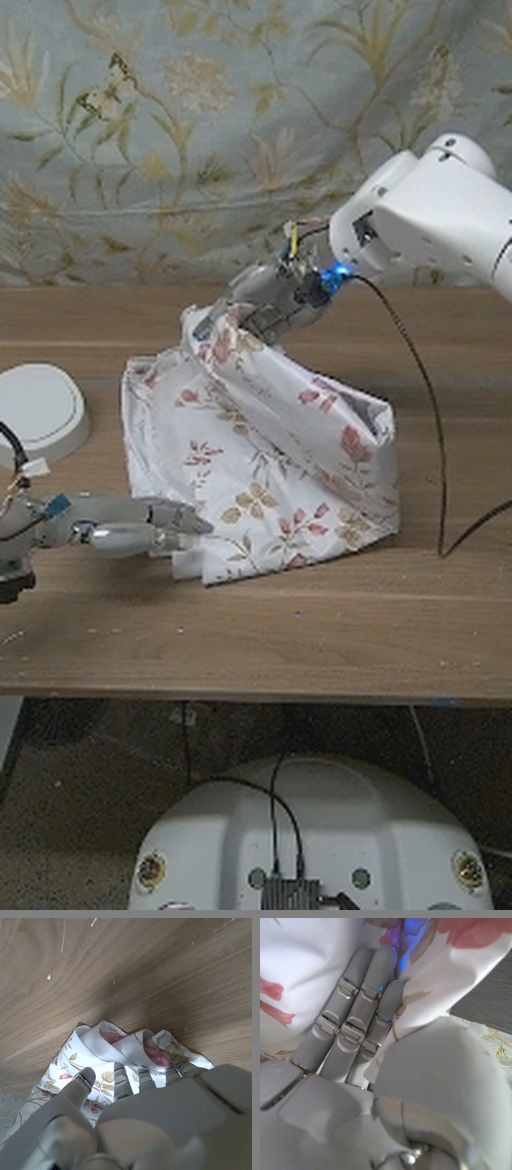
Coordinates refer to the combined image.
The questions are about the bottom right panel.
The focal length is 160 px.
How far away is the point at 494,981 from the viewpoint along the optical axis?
165.6 cm

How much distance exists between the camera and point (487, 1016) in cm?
176.0

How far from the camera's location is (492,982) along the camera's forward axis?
166.4 centimetres

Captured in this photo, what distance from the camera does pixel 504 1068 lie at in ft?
2.29
